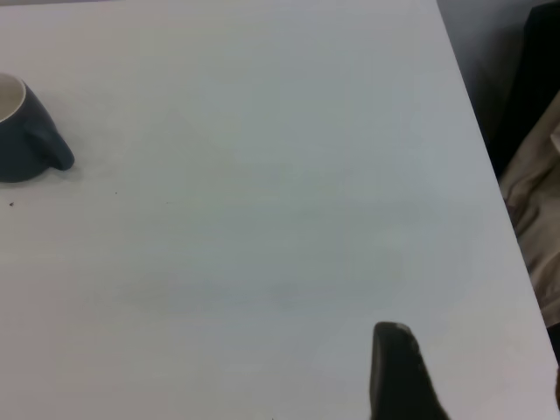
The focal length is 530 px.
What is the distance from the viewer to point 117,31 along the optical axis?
72.2cm

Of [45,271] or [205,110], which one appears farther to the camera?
[205,110]

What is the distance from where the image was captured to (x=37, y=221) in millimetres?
561

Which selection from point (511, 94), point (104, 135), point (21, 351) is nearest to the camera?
point (21, 351)

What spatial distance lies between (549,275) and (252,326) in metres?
0.592

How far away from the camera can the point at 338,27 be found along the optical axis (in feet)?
2.362

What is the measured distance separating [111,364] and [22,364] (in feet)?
0.263

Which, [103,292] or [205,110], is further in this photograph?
[205,110]

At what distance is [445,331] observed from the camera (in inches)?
19.28

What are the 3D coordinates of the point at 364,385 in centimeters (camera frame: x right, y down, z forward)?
(7.7, 14.9, 46.5)

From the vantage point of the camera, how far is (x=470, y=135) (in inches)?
24.20

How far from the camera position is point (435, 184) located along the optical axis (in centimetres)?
57.9

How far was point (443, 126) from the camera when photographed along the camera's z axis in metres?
0.623

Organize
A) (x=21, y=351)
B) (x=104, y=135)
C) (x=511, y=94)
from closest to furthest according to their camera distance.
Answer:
(x=21, y=351) < (x=104, y=135) < (x=511, y=94)

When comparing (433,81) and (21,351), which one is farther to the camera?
(433,81)

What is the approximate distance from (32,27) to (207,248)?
0.433 metres

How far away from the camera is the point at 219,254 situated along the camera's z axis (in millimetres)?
537

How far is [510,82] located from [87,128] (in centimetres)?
86.7

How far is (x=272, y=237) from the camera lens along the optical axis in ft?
1.791

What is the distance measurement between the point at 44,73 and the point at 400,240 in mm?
486

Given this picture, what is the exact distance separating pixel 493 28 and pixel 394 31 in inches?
15.30

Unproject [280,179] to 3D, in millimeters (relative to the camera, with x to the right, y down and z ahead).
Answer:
(6, -38, 585)

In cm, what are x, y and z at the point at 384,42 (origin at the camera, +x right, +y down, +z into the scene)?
(14.3, -22.6, 70.2)
